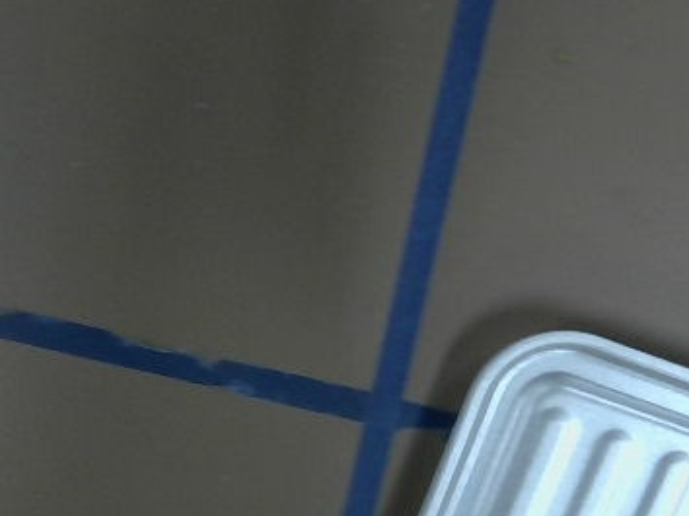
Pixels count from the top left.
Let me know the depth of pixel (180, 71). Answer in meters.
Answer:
0.266 meters
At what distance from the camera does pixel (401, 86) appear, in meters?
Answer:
0.259 meters
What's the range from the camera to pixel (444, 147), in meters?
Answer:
0.260 meters
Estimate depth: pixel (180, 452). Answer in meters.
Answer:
0.280 meters
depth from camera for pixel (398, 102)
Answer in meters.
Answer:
0.260 meters
